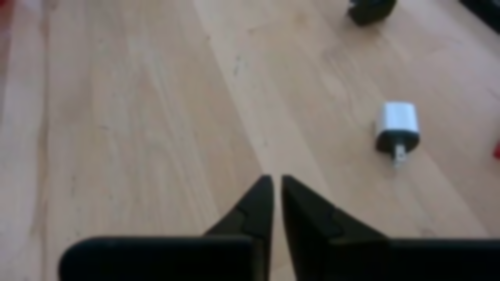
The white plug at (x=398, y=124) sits 7.9 in from the camera.
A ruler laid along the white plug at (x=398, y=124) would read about 2.1 in.
